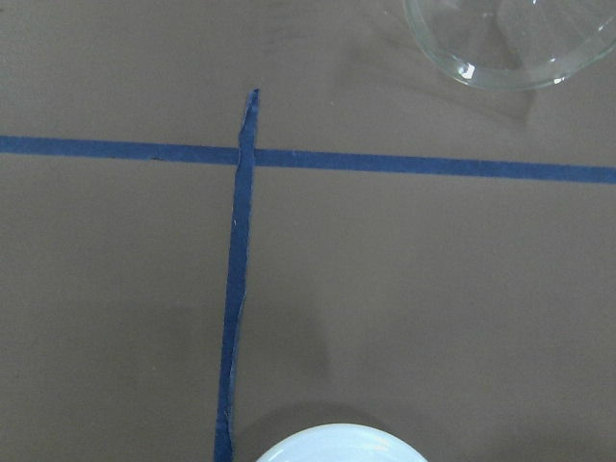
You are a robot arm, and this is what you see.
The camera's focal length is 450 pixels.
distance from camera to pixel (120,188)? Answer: I'd estimate 23.4 cm.
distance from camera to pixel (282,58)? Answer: I'd estimate 25.1 cm.
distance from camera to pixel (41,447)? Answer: I'd estimate 21.0 cm.
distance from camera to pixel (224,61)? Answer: I'd estimate 24.9 cm.
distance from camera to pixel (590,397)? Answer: I'd estimate 22.4 cm.
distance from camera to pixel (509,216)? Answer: I'd estimate 23.9 cm.
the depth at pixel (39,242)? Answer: About 22.8 cm.
